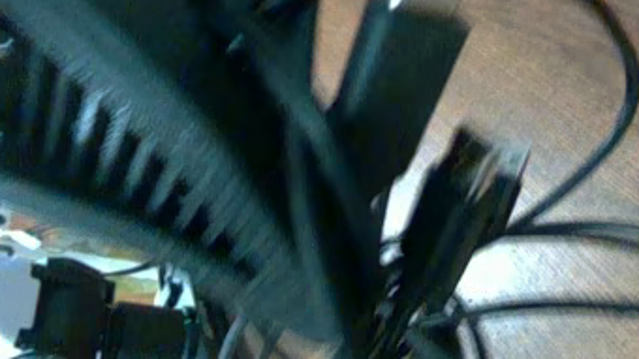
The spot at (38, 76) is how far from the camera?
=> 3.3 inches.
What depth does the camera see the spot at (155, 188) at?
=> 3.6 inches.
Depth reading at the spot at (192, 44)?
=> 3.1 inches.
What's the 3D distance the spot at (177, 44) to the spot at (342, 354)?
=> 2.1 inches.
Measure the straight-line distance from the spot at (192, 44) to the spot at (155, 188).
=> 0.9 inches.
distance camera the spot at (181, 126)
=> 3.1 inches.
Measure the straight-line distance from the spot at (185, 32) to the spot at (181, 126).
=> 0.5 inches.
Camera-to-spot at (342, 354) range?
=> 3.8 inches.
